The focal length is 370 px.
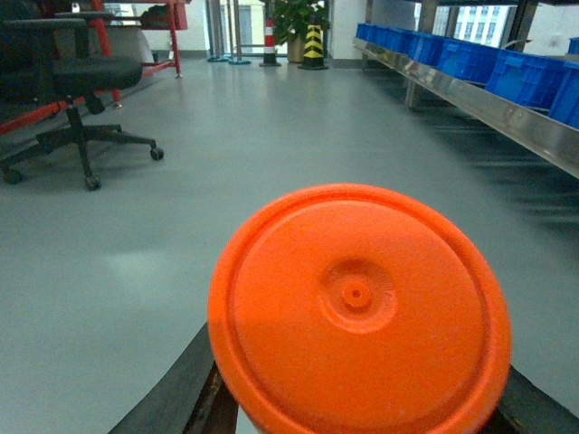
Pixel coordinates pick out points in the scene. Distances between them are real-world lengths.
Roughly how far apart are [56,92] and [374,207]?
63.81 inches

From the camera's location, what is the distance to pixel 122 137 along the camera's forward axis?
1.666m

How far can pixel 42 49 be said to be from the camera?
121.3 cm

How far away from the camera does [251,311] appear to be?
63mm

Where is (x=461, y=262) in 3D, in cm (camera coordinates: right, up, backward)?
(3.0, -0.7, -6.5)

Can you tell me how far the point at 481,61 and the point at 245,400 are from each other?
6.003 ft

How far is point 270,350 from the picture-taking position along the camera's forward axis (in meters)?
0.062

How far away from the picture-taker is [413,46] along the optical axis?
2144 mm

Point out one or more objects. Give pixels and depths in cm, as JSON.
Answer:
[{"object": "capacitor", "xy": [358, 307], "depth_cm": 6.3}]

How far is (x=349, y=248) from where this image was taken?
0.064 m

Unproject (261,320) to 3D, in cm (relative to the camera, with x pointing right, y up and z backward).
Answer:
(-0.6, -1.7, -6.3)

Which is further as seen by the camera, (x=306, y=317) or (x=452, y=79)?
(x=452, y=79)

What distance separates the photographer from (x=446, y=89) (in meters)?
1.668

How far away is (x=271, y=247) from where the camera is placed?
65 millimetres

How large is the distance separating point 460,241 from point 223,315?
45 millimetres

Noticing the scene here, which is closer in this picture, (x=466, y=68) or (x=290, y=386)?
(x=290, y=386)

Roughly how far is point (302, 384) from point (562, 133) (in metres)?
1.203
